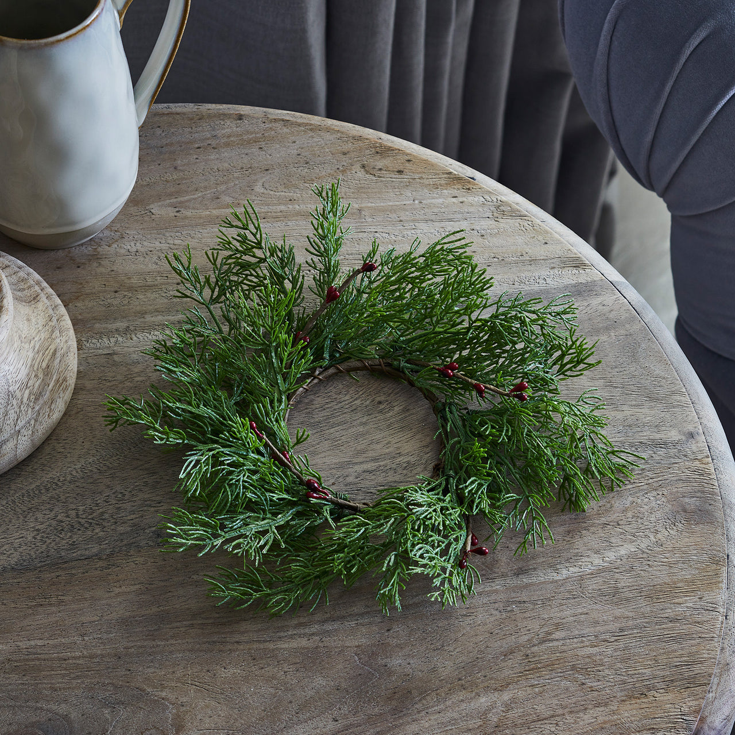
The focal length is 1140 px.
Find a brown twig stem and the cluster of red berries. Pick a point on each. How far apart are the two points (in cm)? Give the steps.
Brown twig stem: at (305, 480), depth ≈ 61.2 cm
Cluster of red berries: at (482, 388), depth ≈ 64.8 cm
Gap across the image ≈ 11.0 cm
Depth gap = 64.8 - 61.2 = 3.6 cm
Distance = √(gap across the image² + depth gap²) = √(11.0² + 3.6²) = 11.6 cm
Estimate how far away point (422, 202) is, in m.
0.78
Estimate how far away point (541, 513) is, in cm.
64.0
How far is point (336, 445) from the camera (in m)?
0.67
